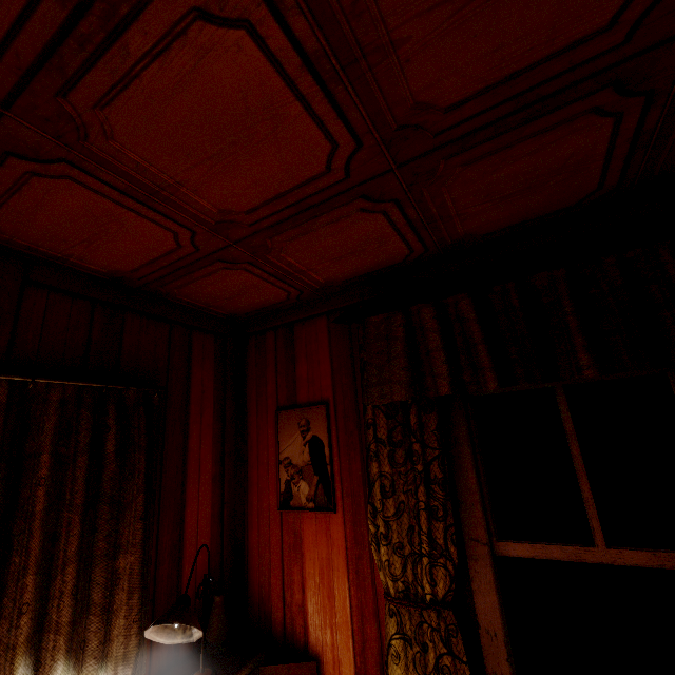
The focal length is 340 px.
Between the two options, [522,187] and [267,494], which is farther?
[267,494]

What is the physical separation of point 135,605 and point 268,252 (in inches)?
70.7

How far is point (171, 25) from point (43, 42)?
1.01ft

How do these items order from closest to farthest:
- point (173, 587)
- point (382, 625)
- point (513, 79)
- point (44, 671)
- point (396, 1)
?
point (396, 1)
point (513, 79)
point (44, 671)
point (382, 625)
point (173, 587)

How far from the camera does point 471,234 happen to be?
5.67 feet

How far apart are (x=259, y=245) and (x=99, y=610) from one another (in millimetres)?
1803

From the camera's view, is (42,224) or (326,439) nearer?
(42,224)

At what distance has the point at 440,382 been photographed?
160cm

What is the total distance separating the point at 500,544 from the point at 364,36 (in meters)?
1.96

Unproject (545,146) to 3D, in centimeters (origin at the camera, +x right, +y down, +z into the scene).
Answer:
(75, -69, 121)

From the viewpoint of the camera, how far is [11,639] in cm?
124

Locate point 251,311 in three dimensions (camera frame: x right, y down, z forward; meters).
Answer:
(-0.63, -0.19, 2.48)

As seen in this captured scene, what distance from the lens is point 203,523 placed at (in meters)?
2.12

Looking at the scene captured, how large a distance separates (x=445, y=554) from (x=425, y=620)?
0.31 metres

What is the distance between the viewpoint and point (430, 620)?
1.49m

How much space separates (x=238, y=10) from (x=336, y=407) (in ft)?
5.92

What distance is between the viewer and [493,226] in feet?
5.48

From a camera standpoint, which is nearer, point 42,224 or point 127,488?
point 42,224

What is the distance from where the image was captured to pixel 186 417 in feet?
7.12

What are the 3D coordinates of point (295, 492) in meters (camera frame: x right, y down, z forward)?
(-0.26, 0.97, 2.12)

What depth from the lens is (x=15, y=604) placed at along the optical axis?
1265 millimetres

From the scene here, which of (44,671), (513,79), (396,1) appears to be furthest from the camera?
(44,671)

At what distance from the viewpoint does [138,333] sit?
6.61ft
